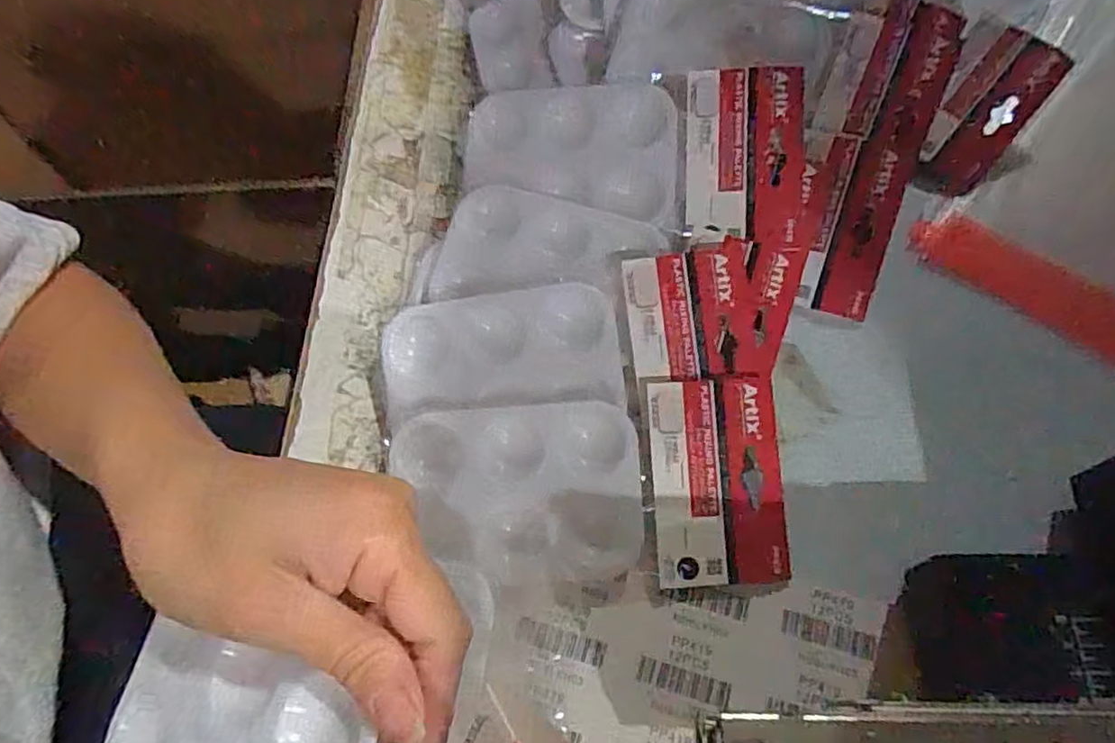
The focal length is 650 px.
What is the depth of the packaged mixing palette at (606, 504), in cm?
32.1
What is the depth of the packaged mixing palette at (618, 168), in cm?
37.1
